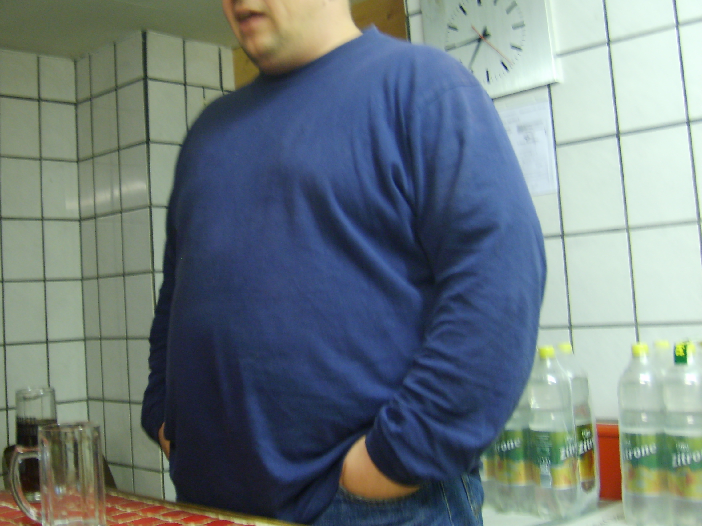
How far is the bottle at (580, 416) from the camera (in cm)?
180.0
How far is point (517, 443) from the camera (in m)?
1.76
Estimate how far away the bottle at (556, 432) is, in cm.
174.0
